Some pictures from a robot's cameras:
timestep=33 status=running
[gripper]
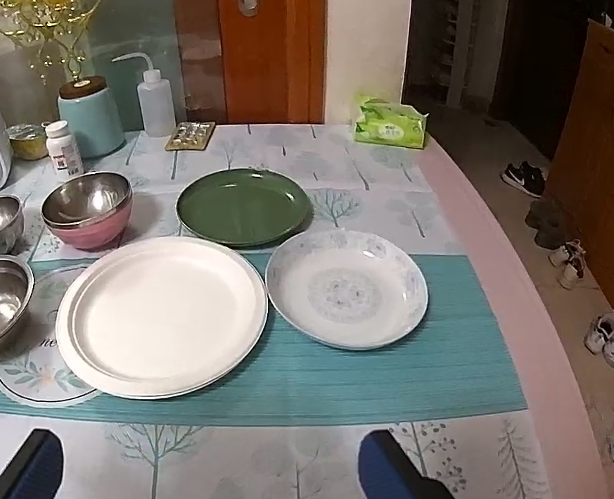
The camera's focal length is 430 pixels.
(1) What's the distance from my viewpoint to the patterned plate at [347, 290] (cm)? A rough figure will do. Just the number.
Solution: 48
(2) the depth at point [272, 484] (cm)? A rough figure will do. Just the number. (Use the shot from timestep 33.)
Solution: 31
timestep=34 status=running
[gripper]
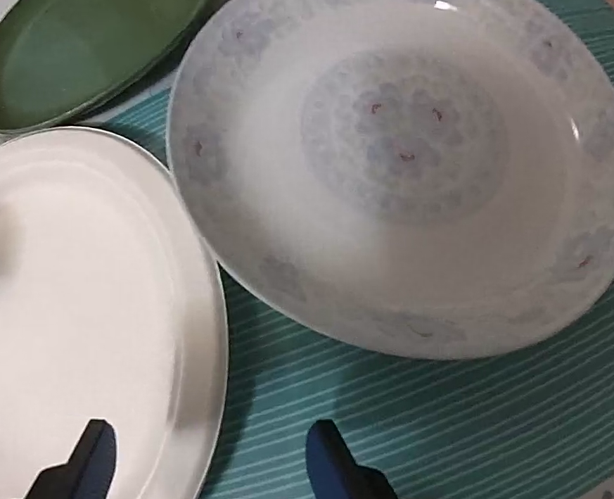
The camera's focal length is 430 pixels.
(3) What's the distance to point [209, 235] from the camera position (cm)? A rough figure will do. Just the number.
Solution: 13
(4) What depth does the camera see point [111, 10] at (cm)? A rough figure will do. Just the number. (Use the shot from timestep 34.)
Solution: 22
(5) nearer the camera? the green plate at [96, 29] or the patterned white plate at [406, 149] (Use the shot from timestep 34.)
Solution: patterned white plate
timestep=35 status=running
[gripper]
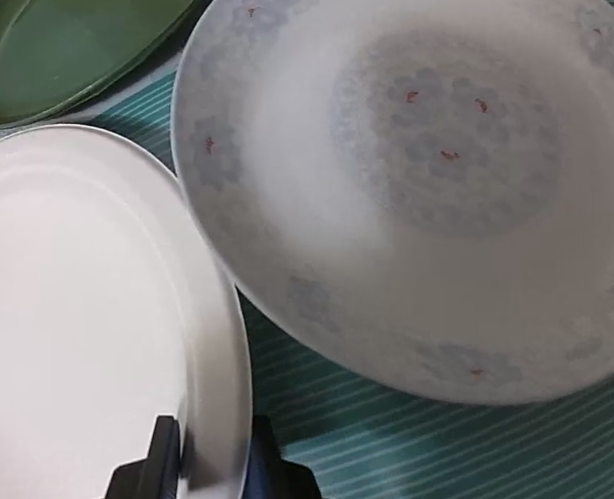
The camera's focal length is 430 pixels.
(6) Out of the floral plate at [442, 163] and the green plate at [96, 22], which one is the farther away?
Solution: green plate
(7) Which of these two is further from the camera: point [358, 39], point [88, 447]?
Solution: point [358, 39]
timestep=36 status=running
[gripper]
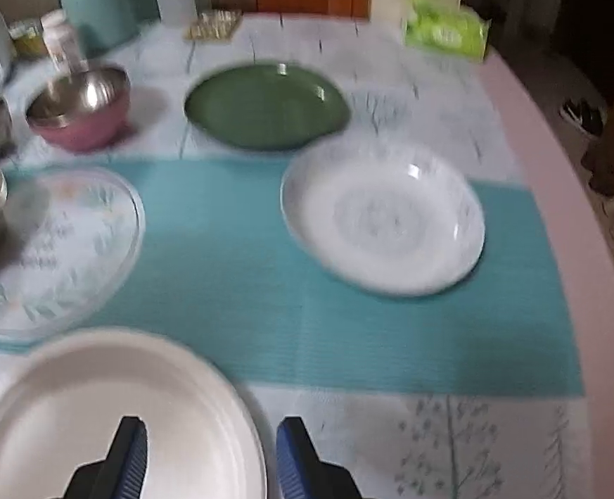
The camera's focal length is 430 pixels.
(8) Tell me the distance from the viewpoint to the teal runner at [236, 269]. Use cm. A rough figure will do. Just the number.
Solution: 34
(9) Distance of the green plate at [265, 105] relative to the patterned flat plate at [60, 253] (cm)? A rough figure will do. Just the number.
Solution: 28
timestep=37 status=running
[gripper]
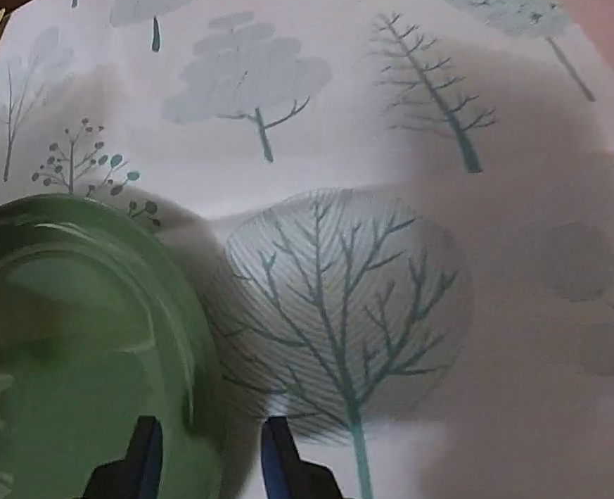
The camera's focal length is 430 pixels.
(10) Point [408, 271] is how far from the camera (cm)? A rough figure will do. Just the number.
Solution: 14
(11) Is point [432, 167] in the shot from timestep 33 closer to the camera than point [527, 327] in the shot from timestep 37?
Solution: No.
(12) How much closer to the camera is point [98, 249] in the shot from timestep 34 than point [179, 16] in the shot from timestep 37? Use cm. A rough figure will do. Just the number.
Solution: 4
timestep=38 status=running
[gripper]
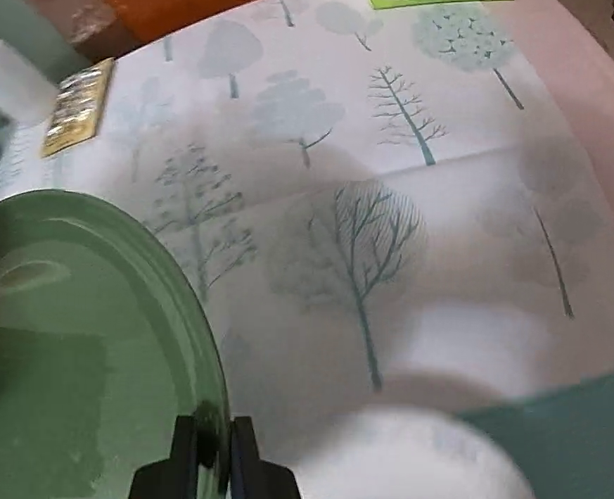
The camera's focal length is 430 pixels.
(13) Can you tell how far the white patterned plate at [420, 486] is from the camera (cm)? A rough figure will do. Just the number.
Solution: 18
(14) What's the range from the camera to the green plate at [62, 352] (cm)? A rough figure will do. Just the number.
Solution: 13
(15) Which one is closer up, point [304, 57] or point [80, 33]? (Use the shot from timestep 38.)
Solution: point [304, 57]
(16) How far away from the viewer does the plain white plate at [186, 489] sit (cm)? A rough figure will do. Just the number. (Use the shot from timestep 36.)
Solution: 24
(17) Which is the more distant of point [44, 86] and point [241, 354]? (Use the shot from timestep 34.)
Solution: point [44, 86]
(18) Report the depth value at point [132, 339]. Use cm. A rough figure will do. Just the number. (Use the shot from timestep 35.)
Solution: 13
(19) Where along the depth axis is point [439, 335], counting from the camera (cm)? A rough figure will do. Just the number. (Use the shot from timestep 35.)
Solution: 12
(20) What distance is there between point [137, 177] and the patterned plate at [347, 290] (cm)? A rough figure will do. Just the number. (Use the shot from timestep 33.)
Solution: 39
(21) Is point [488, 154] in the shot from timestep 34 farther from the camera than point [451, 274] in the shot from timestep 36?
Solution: No.
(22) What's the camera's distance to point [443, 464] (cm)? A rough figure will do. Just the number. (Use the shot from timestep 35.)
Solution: 12
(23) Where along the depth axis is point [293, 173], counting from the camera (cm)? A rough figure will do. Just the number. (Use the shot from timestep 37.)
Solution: 16
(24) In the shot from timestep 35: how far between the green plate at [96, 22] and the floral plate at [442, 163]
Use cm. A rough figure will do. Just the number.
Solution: 19
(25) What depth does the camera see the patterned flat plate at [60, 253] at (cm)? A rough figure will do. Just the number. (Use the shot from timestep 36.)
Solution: 34
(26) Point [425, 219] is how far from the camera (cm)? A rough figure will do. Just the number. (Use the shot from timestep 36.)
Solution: 38
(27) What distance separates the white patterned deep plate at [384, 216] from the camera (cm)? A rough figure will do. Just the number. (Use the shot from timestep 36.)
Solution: 38
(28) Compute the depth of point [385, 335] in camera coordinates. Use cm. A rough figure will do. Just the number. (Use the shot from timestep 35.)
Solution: 11
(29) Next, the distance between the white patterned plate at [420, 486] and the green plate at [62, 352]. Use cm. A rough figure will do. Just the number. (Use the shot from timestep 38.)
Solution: 17
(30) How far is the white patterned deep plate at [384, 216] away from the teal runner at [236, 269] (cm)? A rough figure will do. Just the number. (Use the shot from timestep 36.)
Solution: 14
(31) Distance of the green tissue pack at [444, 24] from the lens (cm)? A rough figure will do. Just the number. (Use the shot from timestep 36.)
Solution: 59
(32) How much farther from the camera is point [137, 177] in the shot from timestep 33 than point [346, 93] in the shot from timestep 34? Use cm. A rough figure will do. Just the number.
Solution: 47
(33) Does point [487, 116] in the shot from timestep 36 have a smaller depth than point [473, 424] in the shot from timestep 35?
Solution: No.
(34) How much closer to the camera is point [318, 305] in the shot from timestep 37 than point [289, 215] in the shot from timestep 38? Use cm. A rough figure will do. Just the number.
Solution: 12
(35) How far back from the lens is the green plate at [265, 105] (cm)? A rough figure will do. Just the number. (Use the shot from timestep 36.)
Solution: 47
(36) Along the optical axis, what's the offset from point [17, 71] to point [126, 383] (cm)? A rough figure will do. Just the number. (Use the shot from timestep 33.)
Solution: -35
